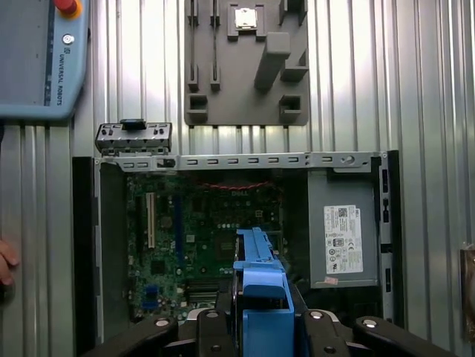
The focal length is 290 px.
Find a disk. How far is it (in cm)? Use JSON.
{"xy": [261, 294], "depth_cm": 12.0}
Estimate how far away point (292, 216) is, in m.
0.414
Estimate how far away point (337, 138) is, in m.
0.502
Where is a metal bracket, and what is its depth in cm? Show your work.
Pixel: (133, 137)
Endpoints: (96, 137), (171, 137)
Size in the image = 171 − 96 = 75 px
Physical size ≈ 9.0 cm
Depth = focal length × physical size / size in the image = 290 × 9.0 / 75 = 34.8 cm
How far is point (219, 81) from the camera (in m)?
0.463
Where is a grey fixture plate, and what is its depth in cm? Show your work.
Pixel: (246, 67)
Endpoints: (185, 62), (308, 62)
Size in the image = 308 − 185 = 123 px
Physical size ≈ 19.9 cm
Depth = focal length × physical size / size in the image = 290 × 19.9 / 123 = 46.9 cm
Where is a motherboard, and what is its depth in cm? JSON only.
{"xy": [196, 230], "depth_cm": 46.8}
